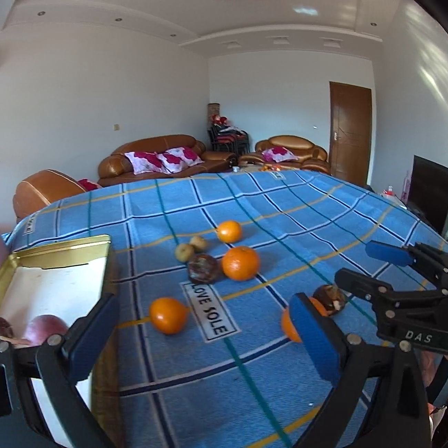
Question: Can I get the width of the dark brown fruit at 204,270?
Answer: 3.9 cm

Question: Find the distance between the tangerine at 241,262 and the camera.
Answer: 24.7 cm

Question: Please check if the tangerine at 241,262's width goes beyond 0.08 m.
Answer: no

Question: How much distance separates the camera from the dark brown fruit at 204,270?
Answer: 25.1 cm

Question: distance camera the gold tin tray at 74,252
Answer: 27.6 cm

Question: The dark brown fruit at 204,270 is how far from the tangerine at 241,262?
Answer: 4.4 cm

